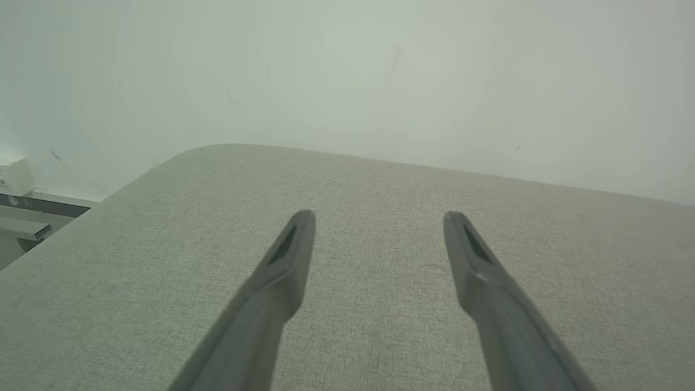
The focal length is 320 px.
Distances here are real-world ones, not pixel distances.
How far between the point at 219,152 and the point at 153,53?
320 millimetres

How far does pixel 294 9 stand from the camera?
1.889 ft

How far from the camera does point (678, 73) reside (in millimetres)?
520

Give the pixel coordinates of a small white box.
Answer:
(6, 172)

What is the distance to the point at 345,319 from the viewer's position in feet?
0.747

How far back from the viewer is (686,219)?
37.4 cm

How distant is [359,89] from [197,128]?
359 millimetres

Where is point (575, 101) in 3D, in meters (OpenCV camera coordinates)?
(0.424, -0.176, 0.570)

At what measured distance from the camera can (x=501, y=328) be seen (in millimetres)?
66

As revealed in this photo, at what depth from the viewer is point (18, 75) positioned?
27.99 inches

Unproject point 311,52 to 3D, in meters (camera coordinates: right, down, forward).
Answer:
(-0.065, -0.264, 0.604)

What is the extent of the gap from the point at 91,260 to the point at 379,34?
0.530 meters

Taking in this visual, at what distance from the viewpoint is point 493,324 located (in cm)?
6.9

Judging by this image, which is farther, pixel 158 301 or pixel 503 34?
pixel 503 34

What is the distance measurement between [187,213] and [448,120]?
49.1cm

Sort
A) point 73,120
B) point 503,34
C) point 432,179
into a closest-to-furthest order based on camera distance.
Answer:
point 432,179
point 503,34
point 73,120

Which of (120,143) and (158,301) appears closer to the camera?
(158,301)

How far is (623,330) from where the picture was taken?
0.223m
